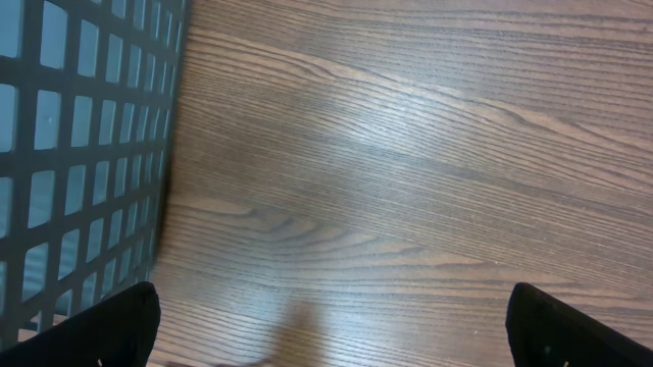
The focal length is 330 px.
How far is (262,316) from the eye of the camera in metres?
0.366

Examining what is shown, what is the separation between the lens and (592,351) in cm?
6.3

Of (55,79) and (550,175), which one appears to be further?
(550,175)

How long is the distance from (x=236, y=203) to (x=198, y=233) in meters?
0.054

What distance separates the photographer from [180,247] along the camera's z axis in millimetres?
354

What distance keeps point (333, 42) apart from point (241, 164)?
15.2 cm

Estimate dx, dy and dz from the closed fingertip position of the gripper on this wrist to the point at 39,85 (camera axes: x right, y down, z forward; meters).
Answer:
(-0.122, -0.076, 0.044)

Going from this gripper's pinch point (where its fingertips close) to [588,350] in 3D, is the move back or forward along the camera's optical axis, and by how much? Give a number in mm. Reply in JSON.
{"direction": "back", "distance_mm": 31}

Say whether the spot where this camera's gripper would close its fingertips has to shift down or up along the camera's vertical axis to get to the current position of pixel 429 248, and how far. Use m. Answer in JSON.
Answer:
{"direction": "down", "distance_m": 0.035}

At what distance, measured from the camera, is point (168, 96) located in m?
0.290

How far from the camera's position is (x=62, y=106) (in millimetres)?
155

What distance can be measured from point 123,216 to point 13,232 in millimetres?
99

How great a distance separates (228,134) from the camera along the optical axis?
335 millimetres

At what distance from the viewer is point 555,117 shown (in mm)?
334

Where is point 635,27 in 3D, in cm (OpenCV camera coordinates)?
(30.0, -15.4, 32.1)

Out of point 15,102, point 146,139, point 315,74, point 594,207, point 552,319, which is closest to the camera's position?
point 552,319

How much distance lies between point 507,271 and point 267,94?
1.040 ft

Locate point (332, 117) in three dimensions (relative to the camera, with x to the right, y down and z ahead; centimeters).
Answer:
(0.4, -6.7, 33.3)

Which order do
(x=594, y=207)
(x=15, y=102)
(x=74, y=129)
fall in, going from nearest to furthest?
1. (x=15, y=102)
2. (x=74, y=129)
3. (x=594, y=207)

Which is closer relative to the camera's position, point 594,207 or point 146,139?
point 146,139

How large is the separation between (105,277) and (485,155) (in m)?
0.348

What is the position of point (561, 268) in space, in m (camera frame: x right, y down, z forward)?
(0.255, 0.092, 0.359)

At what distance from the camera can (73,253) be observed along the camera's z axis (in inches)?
7.27

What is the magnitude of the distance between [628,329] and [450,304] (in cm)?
20.5

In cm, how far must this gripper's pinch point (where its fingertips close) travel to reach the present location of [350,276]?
27.3

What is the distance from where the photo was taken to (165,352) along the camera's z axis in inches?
14.72

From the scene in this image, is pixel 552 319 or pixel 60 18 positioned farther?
pixel 60 18
